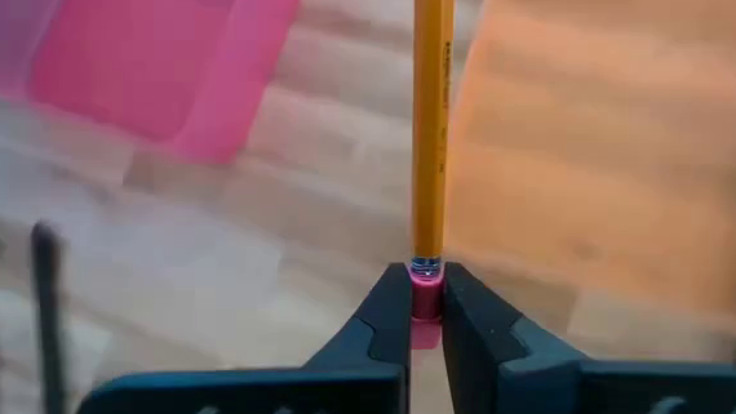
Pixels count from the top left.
the orange pencil seen at 433,120 distance from lens (centimeters): 8.7
the surface at 654,119 distance from lens (centimeters): 23.8
the surface at 235,334 distance from lens (centimeters): 25.4
